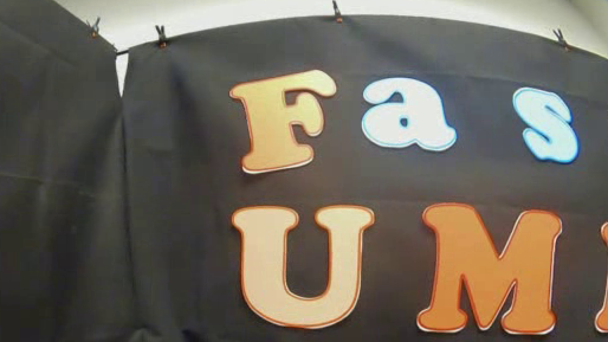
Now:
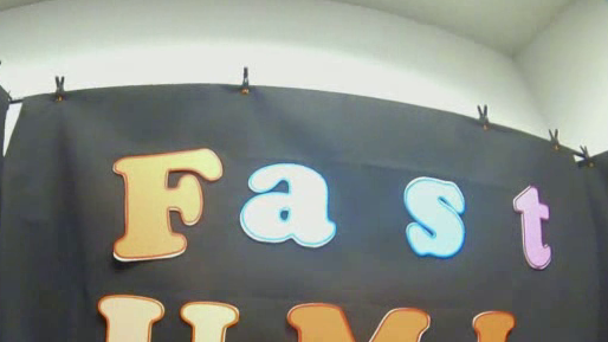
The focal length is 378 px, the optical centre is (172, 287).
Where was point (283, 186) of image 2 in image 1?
[397, 97]
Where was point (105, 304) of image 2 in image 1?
[239, 217]
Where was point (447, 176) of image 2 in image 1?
[547, 88]
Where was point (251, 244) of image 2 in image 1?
[376, 150]
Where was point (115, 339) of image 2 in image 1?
[250, 251]
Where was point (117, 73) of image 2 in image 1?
[213, 16]
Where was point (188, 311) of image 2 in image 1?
[323, 216]
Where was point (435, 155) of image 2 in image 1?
[531, 69]
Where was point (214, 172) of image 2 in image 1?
[328, 88]
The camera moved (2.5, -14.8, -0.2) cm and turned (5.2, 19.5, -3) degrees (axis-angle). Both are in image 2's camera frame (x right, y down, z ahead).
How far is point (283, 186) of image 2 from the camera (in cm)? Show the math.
In image 1: (397, 97)
Lens distortion: too large to triangulate
Estimated depth ≈ 89.6 cm
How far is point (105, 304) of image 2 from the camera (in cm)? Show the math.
In image 1: (239, 217)
Lens distortion: too large to triangulate
Estimated depth ≈ 92.0 cm
